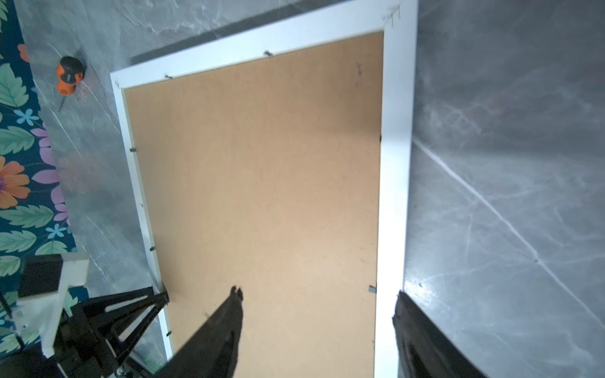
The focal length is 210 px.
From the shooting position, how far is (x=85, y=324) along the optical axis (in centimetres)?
23.5

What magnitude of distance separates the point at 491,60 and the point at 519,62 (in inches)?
0.56

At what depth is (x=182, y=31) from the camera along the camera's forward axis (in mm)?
230

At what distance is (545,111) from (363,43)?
114 mm

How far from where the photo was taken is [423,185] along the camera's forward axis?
158 millimetres

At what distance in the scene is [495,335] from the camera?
0.157m

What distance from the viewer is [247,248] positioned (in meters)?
0.223

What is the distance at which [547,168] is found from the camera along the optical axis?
0.128m

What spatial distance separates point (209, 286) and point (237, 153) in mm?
172

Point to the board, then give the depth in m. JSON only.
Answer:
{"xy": [262, 180], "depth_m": 0.196}

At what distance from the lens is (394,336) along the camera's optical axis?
17.0 centimetres

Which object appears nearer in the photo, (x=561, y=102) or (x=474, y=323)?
(x=561, y=102)

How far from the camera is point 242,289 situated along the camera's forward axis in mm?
239

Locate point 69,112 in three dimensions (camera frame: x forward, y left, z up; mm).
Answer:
(381, 447, 120)

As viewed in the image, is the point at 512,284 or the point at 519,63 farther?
the point at 512,284

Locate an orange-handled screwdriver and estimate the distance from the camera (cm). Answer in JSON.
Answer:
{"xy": [67, 76], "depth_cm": 31.9}

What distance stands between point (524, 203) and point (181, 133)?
0.304 m

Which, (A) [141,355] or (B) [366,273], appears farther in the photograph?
(A) [141,355]

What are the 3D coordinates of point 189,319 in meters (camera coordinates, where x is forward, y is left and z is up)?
(0.301, 0.182, -0.183)
